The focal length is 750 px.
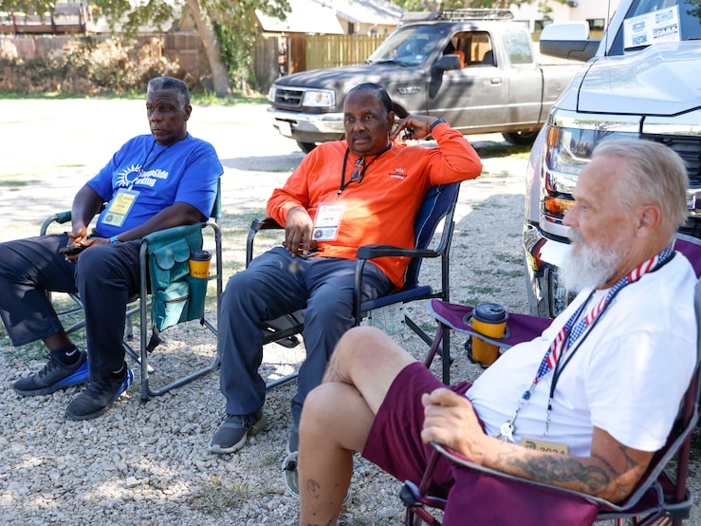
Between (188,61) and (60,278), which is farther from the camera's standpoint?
(188,61)

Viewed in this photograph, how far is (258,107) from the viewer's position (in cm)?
2118

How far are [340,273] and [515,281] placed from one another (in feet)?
8.64

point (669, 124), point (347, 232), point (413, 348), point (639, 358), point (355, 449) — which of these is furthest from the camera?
point (413, 348)

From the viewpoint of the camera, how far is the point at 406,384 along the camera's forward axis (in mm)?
2244

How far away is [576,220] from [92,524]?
2125mm

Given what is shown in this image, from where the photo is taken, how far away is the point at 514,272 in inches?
237

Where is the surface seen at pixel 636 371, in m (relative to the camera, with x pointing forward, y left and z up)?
(1.76, -0.67, -0.25)

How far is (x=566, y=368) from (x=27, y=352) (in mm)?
3585

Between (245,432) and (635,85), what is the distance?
2.26 metres

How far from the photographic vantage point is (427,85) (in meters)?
10.8

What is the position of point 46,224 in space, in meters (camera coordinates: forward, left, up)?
(4.18, 1.67, 0.21)

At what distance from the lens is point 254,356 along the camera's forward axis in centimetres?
339

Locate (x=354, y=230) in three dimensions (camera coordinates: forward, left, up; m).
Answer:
(3.77, -0.02, 0.16)

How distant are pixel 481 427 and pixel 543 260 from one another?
4.02 feet

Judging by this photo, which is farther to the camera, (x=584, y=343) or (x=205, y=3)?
(x=205, y=3)

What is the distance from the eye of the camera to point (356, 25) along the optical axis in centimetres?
3947

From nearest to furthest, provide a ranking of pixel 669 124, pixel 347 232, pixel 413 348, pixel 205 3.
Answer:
pixel 669 124, pixel 347 232, pixel 413 348, pixel 205 3

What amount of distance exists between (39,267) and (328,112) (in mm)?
6863

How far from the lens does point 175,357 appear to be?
447 cm

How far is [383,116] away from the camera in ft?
12.6

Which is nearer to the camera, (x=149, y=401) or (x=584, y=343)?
(x=584, y=343)

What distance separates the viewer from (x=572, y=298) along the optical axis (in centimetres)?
290
